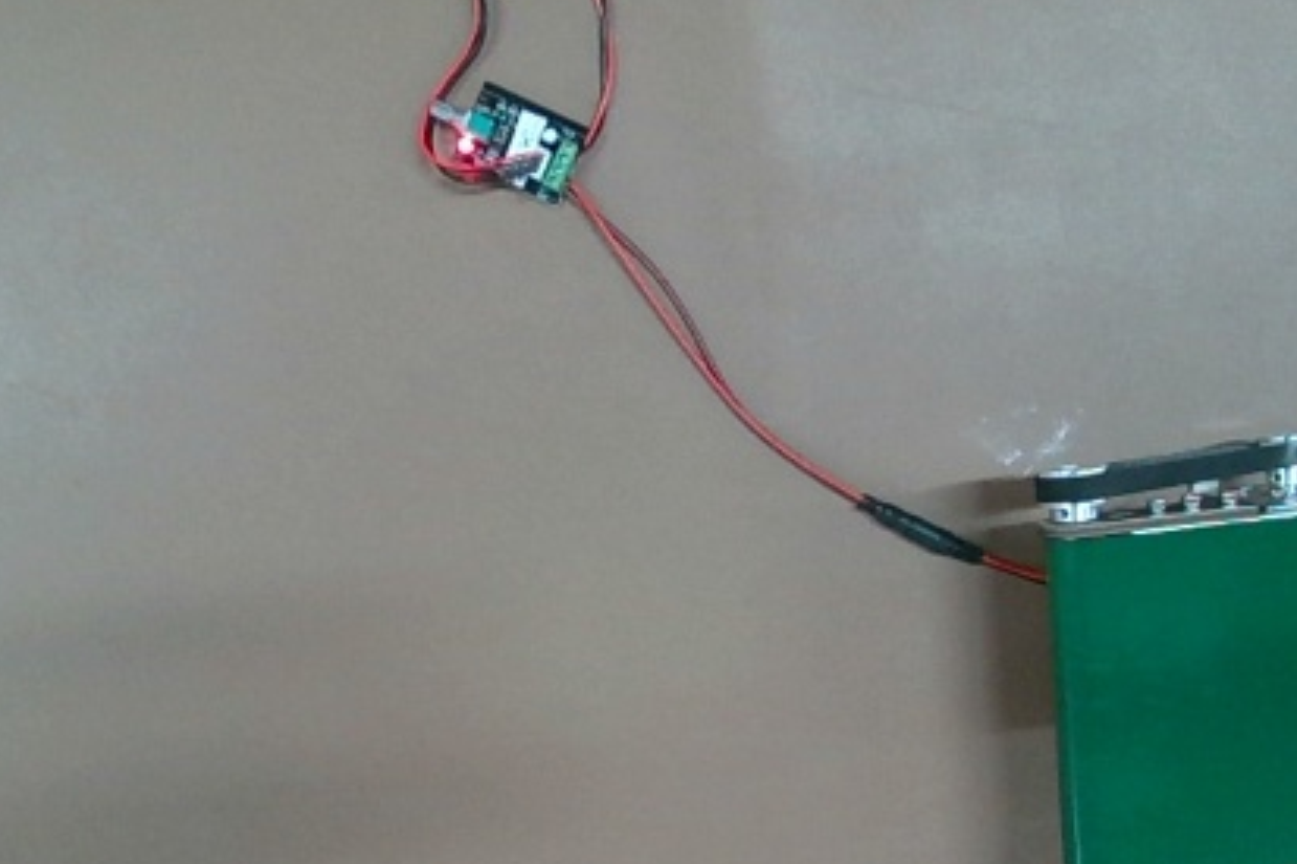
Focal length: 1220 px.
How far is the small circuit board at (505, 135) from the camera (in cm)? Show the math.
Actual span ≈ 4.9 cm
Edges: (466, 116), (570, 168)
Apparent span = sqrt((570 - 466)^2 + (168 - 116)^2) = 116 px
Depth = focal length * actual span / apparent span = 1220 * 4.9 / 116 = 51.5 cm
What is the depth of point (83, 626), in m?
0.566
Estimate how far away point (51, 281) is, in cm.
53.9
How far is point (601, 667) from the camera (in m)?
0.564
